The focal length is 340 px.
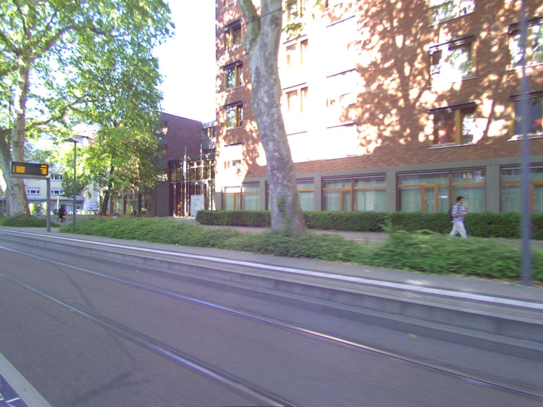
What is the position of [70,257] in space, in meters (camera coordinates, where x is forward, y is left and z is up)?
(10.09, 6.19, -1.60)

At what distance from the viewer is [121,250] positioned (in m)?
9.14

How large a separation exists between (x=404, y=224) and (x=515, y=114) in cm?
649

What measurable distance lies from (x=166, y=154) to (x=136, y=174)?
7.28 metres

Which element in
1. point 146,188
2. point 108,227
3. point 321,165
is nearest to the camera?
point 108,227

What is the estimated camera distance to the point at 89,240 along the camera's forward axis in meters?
12.8

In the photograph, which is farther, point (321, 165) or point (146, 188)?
point (146, 188)

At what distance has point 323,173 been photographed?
20.9 metres

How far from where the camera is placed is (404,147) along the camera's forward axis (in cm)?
1807

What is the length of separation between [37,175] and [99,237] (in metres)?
5.90

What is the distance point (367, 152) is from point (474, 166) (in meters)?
5.19

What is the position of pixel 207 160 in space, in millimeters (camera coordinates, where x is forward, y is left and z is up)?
(39498, 7572, 4872)

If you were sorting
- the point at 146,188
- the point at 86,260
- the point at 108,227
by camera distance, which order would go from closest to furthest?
the point at 86,260, the point at 108,227, the point at 146,188

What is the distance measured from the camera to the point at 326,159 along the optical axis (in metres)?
20.8

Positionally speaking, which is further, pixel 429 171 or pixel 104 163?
pixel 104 163

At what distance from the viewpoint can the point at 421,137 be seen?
17.6 meters

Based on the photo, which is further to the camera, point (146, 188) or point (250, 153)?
point (146, 188)

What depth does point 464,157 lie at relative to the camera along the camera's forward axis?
1641cm

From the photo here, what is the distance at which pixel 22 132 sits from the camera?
22710 millimetres

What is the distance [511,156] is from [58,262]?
17931mm

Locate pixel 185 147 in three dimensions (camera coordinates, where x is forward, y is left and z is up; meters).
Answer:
(46.51, 11.97, 7.62)

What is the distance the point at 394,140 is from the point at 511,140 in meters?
5.00

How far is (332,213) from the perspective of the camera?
61.1ft
